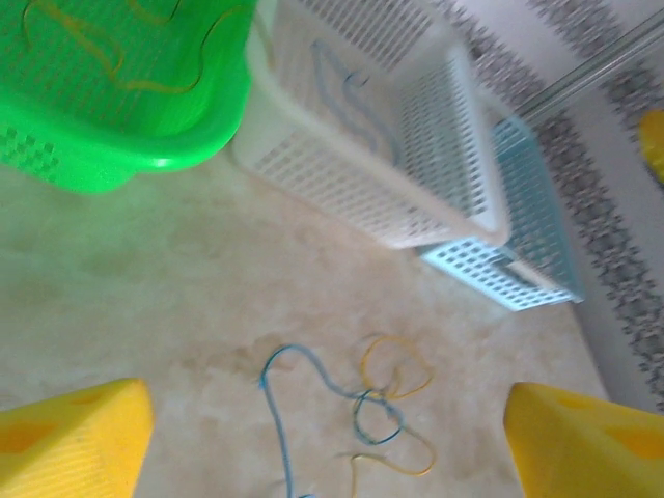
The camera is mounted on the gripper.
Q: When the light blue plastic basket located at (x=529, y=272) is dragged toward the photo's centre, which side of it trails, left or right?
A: Right
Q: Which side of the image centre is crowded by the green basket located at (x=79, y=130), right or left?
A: Left
